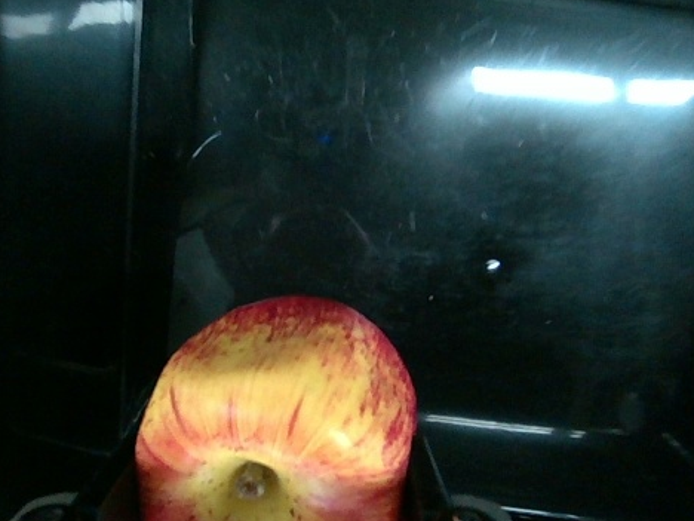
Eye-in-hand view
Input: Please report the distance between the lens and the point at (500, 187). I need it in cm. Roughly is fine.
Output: 23
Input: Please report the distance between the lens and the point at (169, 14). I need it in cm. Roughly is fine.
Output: 21
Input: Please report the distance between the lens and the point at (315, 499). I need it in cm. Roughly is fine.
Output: 12
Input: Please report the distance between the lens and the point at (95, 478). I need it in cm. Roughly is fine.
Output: 13
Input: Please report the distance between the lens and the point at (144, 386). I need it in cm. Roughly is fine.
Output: 25
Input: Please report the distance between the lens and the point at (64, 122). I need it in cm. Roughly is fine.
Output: 17
